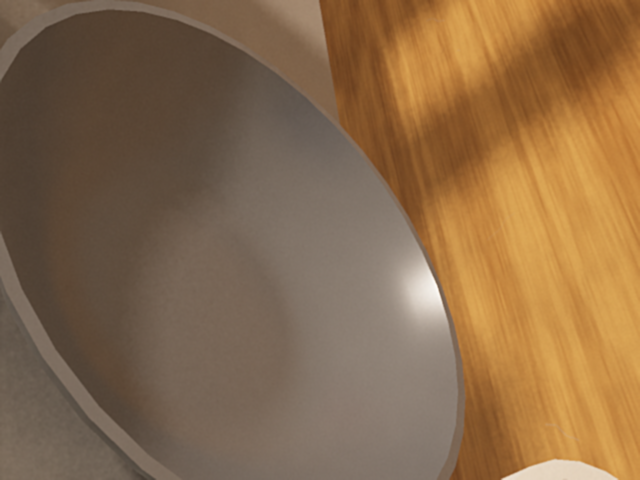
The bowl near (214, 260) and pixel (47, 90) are 6.2 cm apart.
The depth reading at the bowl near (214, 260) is 22.2 cm.
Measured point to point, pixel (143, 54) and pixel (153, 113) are 1.6 cm apart.
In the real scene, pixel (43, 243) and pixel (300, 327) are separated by 8.0 cm, point to point.
